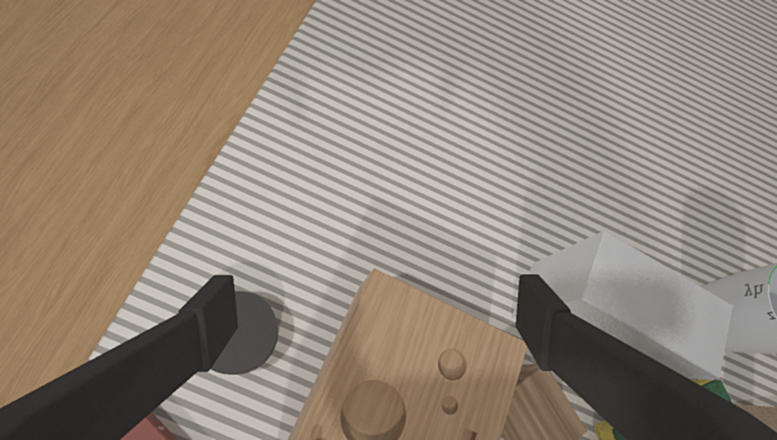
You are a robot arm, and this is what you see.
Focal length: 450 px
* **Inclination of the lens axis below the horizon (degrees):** 68
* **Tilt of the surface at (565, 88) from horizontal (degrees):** 0
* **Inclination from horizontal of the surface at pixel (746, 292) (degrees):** 89
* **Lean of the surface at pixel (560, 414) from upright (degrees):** 90
